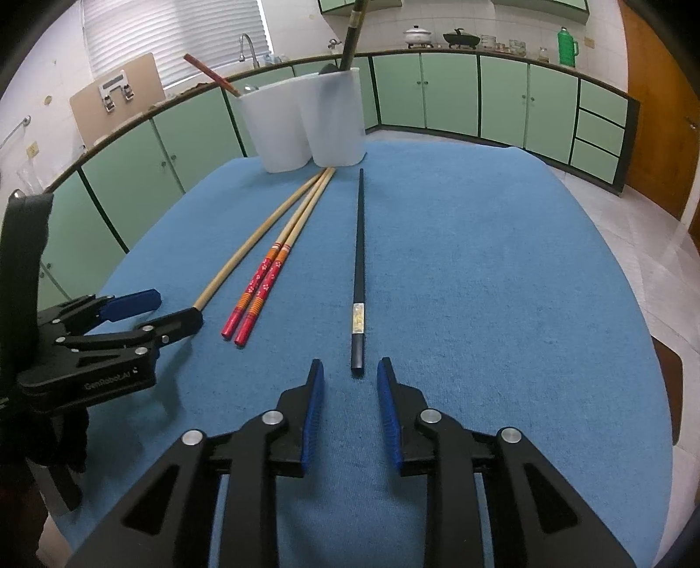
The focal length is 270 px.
The black chopstick at (360,262) is at a depth of 7 inches.
The white holder at (306,127) lies at roughly 11 inches from the camera.
For the spot at (351,182) versus the spot at (514,326), closer to the camera is the spot at (514,326).
